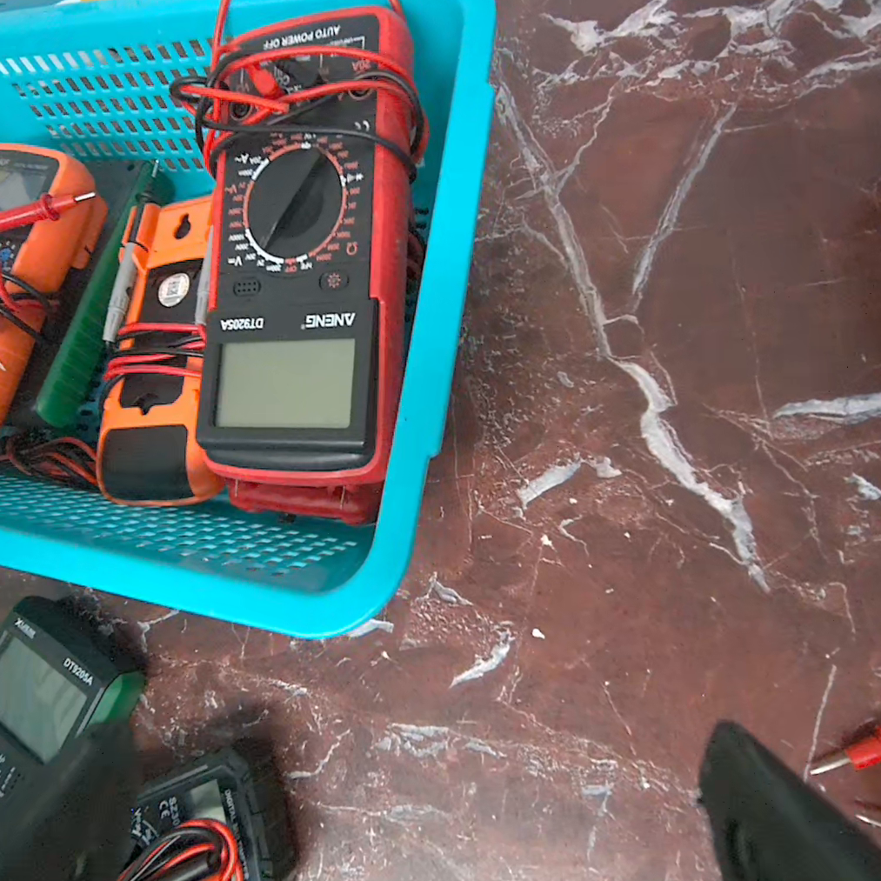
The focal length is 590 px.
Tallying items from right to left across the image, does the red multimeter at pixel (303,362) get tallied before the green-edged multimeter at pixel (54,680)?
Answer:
yes
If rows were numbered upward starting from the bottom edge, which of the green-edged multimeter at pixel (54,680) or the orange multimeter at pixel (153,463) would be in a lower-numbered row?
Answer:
the green-edged multimeter
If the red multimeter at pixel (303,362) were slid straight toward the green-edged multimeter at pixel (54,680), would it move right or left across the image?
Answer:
left
